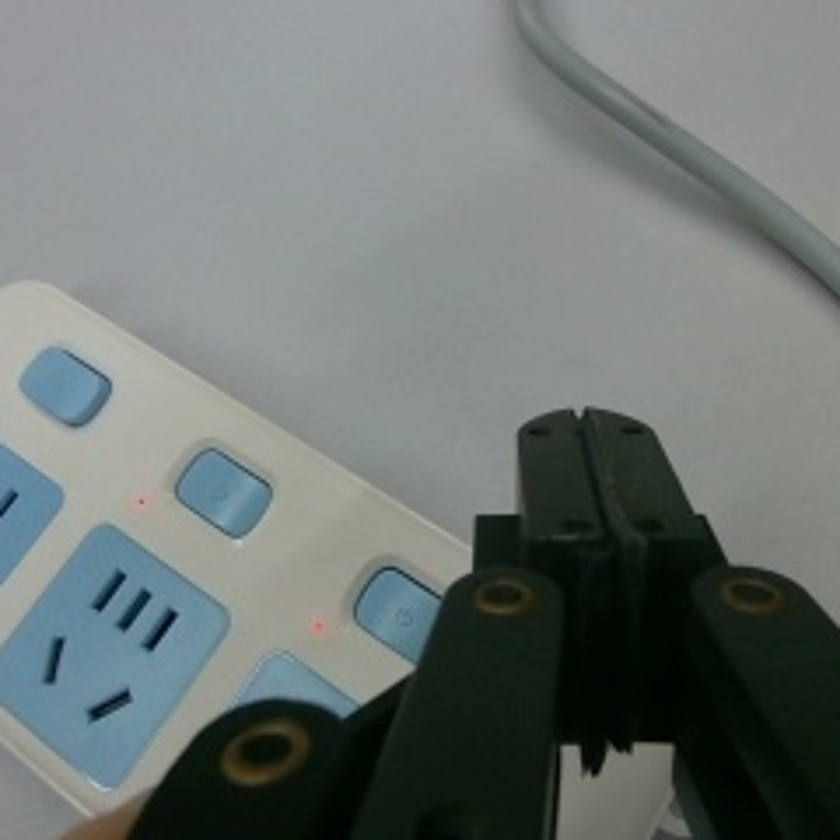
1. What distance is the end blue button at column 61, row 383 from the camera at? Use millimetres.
The end blue button at column 61, row 383 sits 150mm from the camera.
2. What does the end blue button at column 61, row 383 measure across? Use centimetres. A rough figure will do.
The end blue button at column 61, row 383 is approximately 1cm in width.
